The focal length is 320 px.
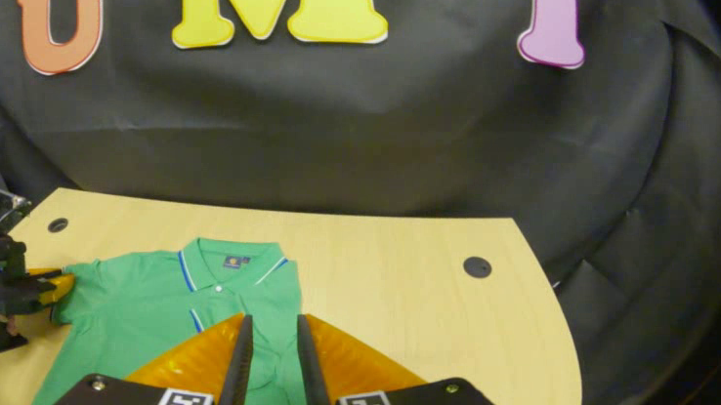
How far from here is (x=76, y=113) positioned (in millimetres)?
431

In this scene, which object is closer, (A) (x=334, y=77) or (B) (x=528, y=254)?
(A) (x=334, y=77)

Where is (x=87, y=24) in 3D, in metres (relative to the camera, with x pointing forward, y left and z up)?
(0.331, 0.501, 0.395)

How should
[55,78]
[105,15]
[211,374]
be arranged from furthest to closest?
[55,78] → [105,15] → [211,374]

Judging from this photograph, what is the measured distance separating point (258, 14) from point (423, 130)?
0.35 meters

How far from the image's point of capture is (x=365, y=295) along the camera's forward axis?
456 mm

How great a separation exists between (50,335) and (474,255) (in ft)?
2.36

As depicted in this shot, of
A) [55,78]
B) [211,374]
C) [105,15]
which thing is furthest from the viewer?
[55,78]

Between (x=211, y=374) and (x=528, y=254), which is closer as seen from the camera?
(x=211, y=374)

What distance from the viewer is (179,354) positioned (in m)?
0.09

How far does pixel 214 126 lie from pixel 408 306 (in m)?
0.47

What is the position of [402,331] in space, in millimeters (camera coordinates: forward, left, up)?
(403, -67, -202)

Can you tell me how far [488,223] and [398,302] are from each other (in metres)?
0.31

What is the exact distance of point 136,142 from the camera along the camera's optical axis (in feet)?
1.63

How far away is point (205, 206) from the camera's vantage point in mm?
588

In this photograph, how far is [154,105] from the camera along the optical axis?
1.514 feet

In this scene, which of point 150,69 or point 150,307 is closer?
point 150,307

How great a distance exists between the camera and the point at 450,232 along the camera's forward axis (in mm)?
604

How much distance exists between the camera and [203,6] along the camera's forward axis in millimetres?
372

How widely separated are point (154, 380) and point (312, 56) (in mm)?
494

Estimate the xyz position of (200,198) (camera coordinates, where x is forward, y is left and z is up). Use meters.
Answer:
(0.595, 0.332, 0.006)

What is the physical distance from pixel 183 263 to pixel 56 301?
242 mm

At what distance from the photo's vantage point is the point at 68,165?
0.50 m
